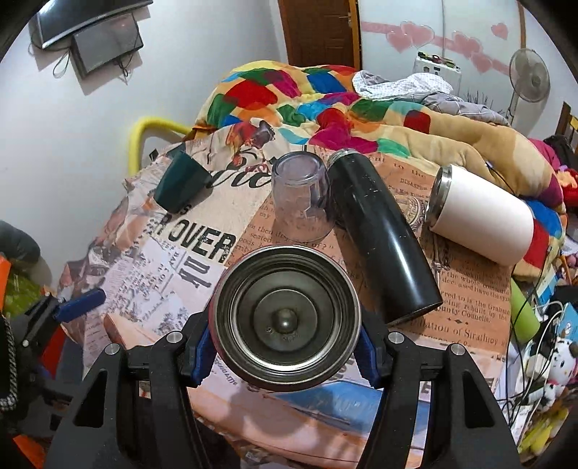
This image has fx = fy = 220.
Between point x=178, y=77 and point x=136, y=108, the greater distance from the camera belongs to point x=178, y=77.
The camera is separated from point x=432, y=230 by 21.1 centimeters.
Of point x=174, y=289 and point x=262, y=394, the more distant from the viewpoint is point x=174, y=289.
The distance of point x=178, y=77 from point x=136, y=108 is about 40.8 centimeters.
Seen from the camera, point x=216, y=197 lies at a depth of 34.2 centimeters.
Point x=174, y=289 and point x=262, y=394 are 16.8 centimeters apart.
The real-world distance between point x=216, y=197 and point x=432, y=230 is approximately 30.9 centimeters.
